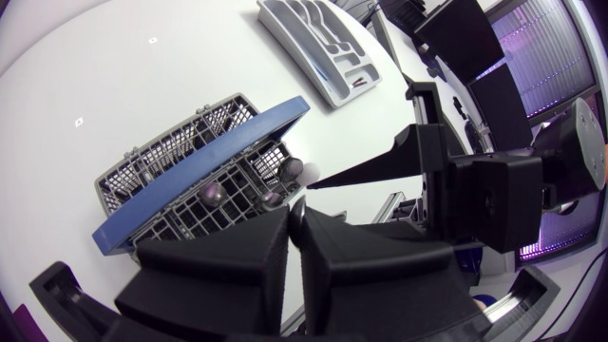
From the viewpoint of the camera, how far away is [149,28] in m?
0.347

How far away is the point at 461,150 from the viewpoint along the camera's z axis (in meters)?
1.121

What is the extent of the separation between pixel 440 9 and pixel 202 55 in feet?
3.702

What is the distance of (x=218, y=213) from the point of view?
0.213 meters

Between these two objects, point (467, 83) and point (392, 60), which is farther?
point (467, 83)

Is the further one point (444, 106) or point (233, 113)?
point (444, 106)

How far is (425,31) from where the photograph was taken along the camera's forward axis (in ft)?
2.831

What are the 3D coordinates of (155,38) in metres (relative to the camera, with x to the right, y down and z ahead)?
(-0.307, -0.257, 0.349)

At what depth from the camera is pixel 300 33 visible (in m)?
0.521

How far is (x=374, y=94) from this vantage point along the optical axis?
62.7 cm

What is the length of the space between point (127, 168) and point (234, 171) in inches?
4.89

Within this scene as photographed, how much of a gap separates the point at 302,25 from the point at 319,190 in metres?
0.428

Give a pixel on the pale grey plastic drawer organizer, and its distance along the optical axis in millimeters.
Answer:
[318, 47], 511 millimeters

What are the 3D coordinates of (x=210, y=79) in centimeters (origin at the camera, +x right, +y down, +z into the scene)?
(-16.8, -15.0, 38.5)

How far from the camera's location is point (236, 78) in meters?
0.413

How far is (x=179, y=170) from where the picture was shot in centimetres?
11.6

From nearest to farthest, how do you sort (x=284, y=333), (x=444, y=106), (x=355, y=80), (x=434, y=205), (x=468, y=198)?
1. (x=468, y=198)
2. (x=434, y=205)
3. (x=284, y=333)
4. (x=355, y=80)
5. (x=444, y=106)

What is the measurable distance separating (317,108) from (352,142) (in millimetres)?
118
